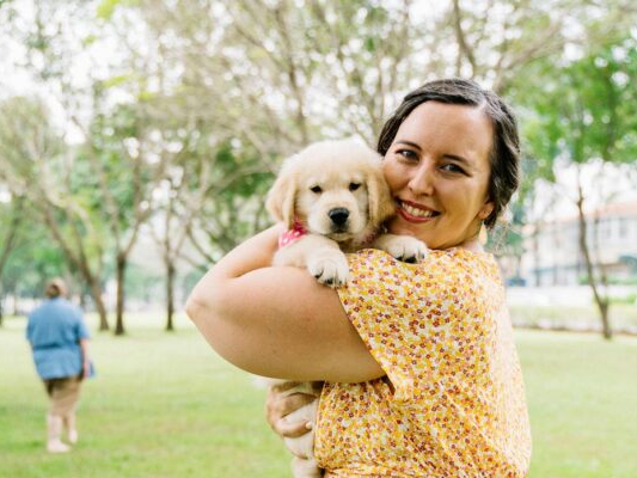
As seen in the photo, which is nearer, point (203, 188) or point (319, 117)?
point (319, 117)

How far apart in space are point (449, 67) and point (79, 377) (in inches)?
366

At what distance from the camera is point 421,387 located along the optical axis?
204 cm

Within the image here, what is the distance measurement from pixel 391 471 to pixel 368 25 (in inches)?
528

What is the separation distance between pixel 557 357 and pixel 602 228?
200 feet

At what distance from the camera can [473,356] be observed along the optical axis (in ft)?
6.97

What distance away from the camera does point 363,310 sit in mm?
2082

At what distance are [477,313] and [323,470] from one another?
0.62 meters

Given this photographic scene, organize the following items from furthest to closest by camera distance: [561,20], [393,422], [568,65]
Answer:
1. [568,65]
2. [561,20]
3. [393,422]

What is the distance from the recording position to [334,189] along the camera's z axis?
2814 millimetres

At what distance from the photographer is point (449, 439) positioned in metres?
2.07

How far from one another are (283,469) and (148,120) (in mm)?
21467

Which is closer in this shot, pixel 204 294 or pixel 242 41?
pixel 204 294

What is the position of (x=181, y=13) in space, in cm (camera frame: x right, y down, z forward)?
(-284, -465, 1657)

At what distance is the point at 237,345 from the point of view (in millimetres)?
2191

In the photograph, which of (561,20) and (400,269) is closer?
(400,269)

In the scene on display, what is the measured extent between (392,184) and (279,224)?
548 millimetres

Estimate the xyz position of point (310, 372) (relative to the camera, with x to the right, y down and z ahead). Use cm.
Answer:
(-2, 35, 212)

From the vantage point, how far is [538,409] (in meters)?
13.7

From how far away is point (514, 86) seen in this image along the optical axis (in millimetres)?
20971

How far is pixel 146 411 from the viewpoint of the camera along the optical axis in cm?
1363

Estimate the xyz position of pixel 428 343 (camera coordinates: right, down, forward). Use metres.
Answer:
(0.28, 0.27, 2.08)

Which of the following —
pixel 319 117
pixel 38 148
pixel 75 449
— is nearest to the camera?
pixel 75 449
